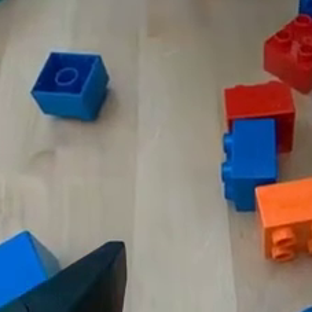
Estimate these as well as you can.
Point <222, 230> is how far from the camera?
Roughly 208 mm.

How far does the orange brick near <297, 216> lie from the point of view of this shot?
I'd say 172 mm.

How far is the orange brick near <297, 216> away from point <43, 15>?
Estimated: 244 mm.

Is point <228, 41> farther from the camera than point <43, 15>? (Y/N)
N.

